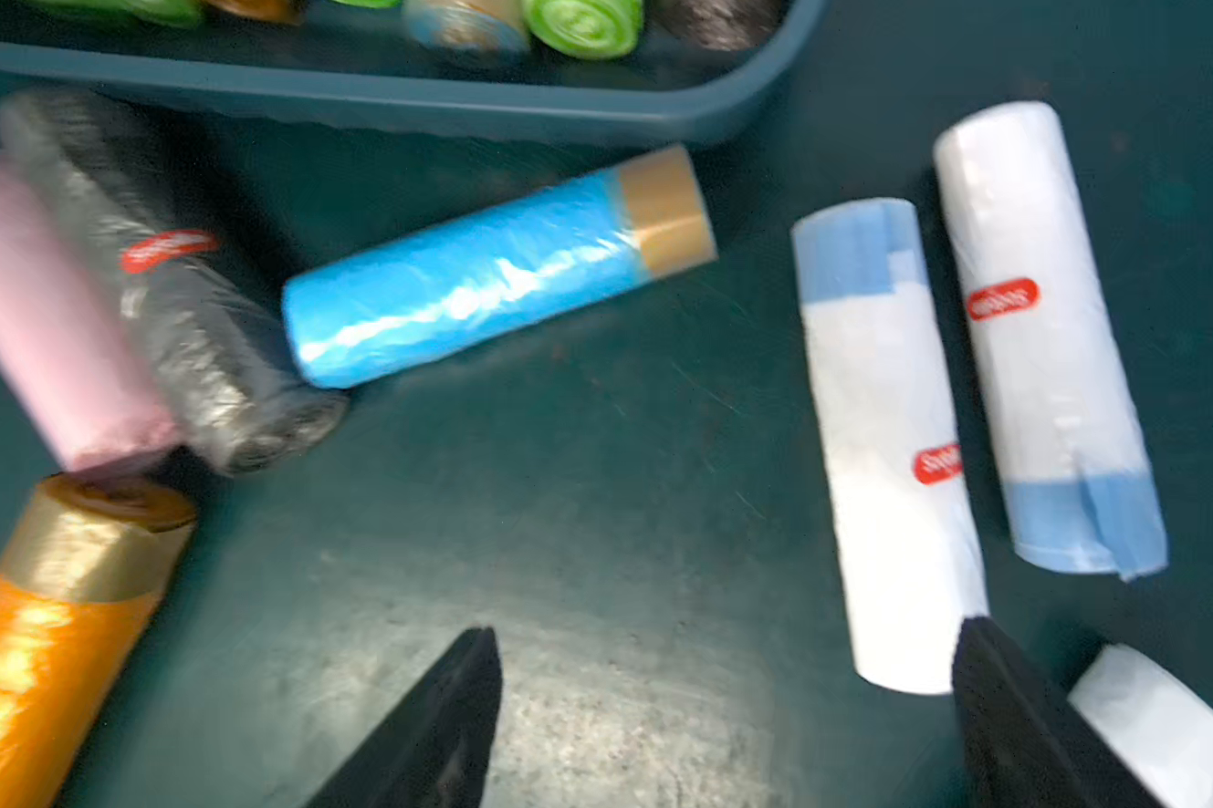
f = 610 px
(1) Suppose a calibration error shifted a marker from the pink roll seen at (16, 295) to the white roll seen at (1069, 443). In which direction is the shift, right or left?
Solution: right
(2) Would pulling the grey roll seen at (89, 154) toward the blue roll seen at (515, 264) mean dragging it to the right in the image?
Solution: yes
(3) Turn the photo upside down with a half-turn. Is the white roll seen at (1069, 443) then to the left or right of the grey roll seen at (89, 154)?
Solution: left
(4) If a pointer landed on the blue roll seen at (515, 264) when it was meant for the pink roll seen at (16, 295), which direction would correct it, right or left?
Solution: left
